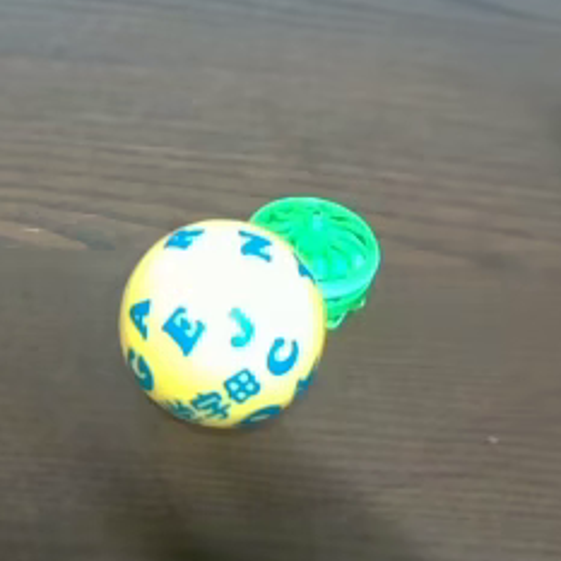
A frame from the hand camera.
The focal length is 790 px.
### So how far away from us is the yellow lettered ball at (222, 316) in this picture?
Roughly 222 mm.

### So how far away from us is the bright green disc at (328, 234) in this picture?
Roughly 290 mm.

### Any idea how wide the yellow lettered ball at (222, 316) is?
Roughly 61 mm.

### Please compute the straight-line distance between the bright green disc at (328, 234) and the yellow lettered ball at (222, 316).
Roughly 83 mm.

